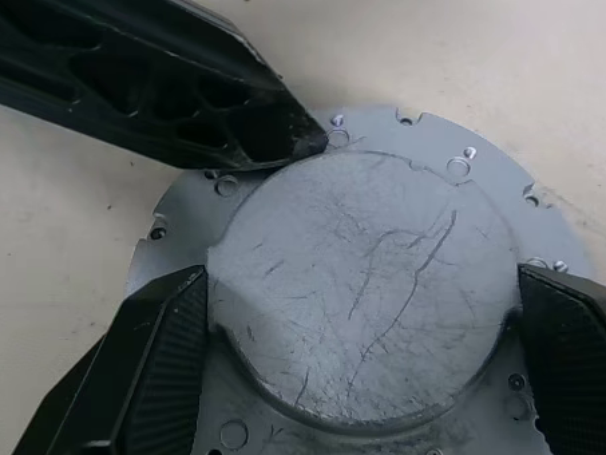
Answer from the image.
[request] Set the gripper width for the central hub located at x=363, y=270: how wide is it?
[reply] About 2.0 inches.
